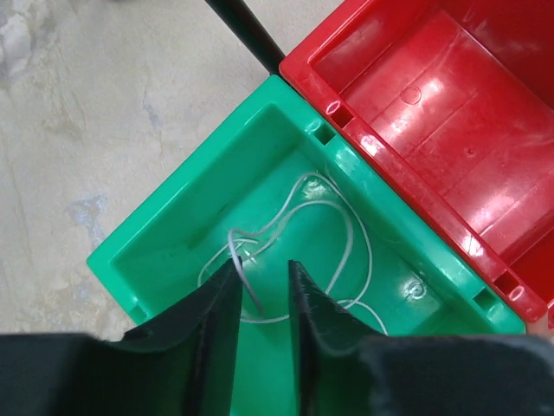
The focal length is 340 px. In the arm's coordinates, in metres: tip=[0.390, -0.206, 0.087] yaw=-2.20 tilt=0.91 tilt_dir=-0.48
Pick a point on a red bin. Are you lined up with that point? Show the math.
Red bin: at (437, 87)
Going straight down, the gripper lands at: (287, 254)
Error right in the image ≈ 0.092 m
Error up in the image ≈ 0.101 m
Image right, in the arm's axes = (cos(yaw), sin(yaw)) = (cos(-2.20), sin(-2.20)) = (-0.589, -0.808)
Image up, in the arm's axes = (-sin(yaw), cos(yaw)) = (0.808, -0.589)
Move = error right × image right + error up × image up = 0.092 × (-0.589, -0.808) + 0.101 × (0.808, -0.589) = (0.027, -0.134) m
New position = tip + move = (0.390, -0.206) + (0.027, -0.134) = (0.417, -0.340) m
Distance to move = √(0.027² + (-0.134)²) = 0.137 m
Lined up (within 0.02 m)? 0.137 ≥ 0.02, so no
